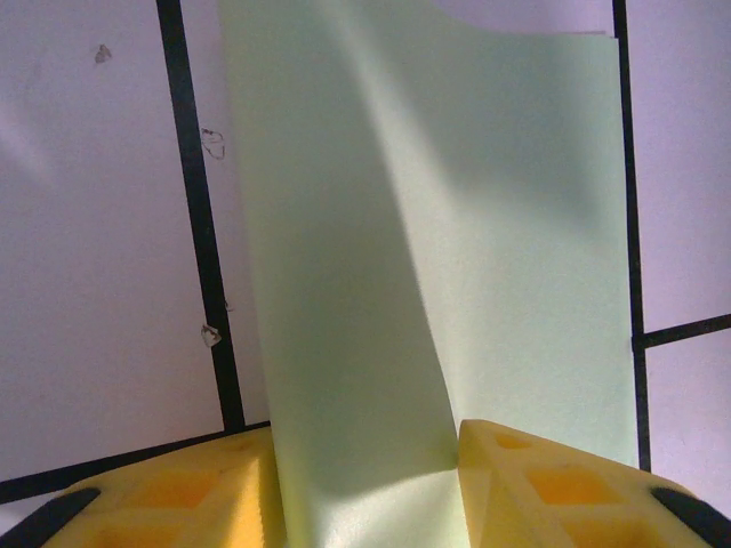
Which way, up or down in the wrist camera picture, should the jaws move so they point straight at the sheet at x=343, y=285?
up

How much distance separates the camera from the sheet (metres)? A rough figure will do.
approximately 0.08 metres

